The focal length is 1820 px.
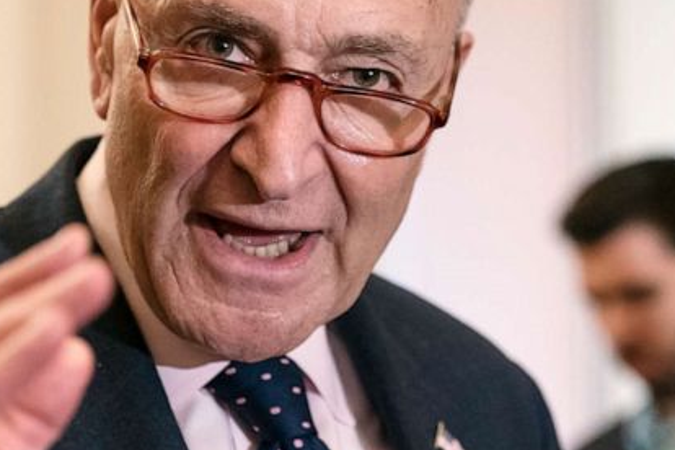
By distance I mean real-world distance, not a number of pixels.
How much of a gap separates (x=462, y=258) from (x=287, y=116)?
3336 millimetres

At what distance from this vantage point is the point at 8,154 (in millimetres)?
3688

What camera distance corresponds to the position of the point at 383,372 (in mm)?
1638

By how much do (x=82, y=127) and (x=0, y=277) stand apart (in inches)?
112

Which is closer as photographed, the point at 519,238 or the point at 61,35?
the point at 61,35

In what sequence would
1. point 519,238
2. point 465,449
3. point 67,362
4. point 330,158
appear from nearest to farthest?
point 67,362 → point 330,158 → point 465,449 → point 519,238

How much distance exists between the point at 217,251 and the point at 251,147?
0.09 m

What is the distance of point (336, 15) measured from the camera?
4.41ft

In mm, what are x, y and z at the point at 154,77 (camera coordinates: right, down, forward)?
(-138, -111, 1372)

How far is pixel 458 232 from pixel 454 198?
0.09m

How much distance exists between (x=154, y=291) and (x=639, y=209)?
223 cm

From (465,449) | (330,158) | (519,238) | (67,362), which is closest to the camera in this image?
(67,362)

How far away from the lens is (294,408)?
1.51m

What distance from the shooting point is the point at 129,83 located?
1410mm

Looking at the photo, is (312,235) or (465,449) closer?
(312,235)

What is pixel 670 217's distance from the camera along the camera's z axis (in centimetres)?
350

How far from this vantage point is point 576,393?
4903mm

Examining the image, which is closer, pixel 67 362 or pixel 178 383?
pixel 67 362

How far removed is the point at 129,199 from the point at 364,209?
0.18m

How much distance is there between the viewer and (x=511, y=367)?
185cm

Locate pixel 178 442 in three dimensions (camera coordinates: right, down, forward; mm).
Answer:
(-123, 169, 1413)

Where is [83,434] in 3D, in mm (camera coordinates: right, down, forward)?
(-195, 161, 1398)

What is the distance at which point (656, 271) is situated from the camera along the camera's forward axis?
3475 mm
